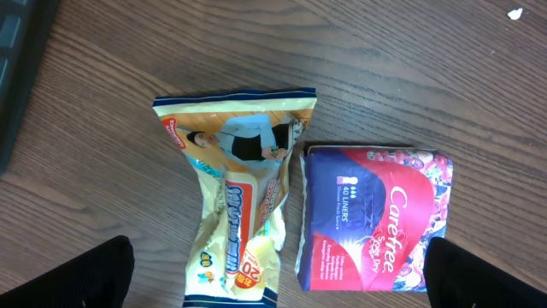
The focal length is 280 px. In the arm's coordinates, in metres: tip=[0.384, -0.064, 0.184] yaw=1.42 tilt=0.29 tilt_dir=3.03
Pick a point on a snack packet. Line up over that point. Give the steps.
Snack packet: at (235, 205)
Spot straight below the gripper: (274, 173)
Offset right in the picture ~ -0.030 m
Offset up in the picture ~ -0.025 m
Picture right, in the arm's axes = (cos(yaw), sin(yaw)) = (cos(1.42), sin(1.42)) = (0.150, 0.989)
Picture up, in the arm's axes = (-sin(yaw), cos(yaw)) = (-0.989, 0.150)
Move = offset right * picture right + offset up * picture up = -0.030 * (0.150, 0.989) + (-0.025) * (-0.989, 0.150) = (0.020, -0.033) m
Goal = tip + move = (0.384, -0.064) + (0.020, -0.033) = (0.404, -0.097) m
Distance to move = sqrt(0.020**2 + (-0.033)**2) = 0.039 m
Lined up before moving (within 0.02 m)? 0.039 >= 0.02, so no
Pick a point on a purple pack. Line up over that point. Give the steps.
Purple pack: at (375, 217)
Spot straight below the gripper: (274, 173)
Offset right in the picture ~ 0.085 m
Offset up in the picture ~ -0.040 m
Picture right, in the arm's axes = (cos(yaw), sin(yaw)) = (cos(1.42), sin(1.42)) = (0.150, 0.989)
Picture up, in the arm's axes = (-sin(yaw), cos(yaw)) = (-0.989, 0.150)
Move = offset right * picture right + offset up * picture up = 0.085 * (0.150, 0.989) + (-0.040) * (-0.989, 0.150) = (0.052, 0.078) m
Goal = tip + move = (0.384, -0.064) + (0.052, 0.078) = (0.436, 0.014) m
Distance to move = sqrt(0.052**2 + 0.078**2) = 0.094 m
Lined up before moving (within 0.02 m)? 0.094 >= 0.02, so no
